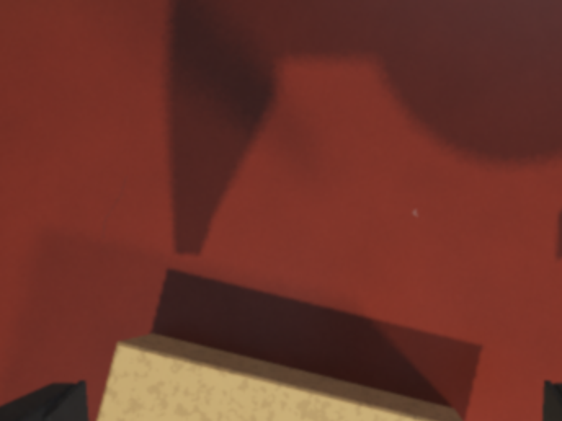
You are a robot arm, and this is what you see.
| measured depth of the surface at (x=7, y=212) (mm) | 231 |
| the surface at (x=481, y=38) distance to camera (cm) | 21.8 |
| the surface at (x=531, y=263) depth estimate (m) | 0.208 |
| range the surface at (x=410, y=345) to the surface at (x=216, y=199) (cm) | 7.6 |
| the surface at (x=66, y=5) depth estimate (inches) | 9.3 |
